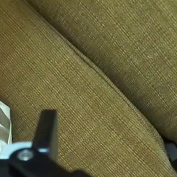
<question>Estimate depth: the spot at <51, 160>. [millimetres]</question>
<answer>113 mm.</answer>
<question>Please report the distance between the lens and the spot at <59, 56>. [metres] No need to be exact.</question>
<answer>0.54 m.</answer>
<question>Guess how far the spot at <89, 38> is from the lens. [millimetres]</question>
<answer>550 mm.</answer>
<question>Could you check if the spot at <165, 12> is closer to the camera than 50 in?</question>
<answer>Yes.</answer>
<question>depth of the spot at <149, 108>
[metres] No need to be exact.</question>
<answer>0.57 m.</answer>
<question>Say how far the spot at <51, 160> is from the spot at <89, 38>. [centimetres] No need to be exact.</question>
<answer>45 cm.</answer>
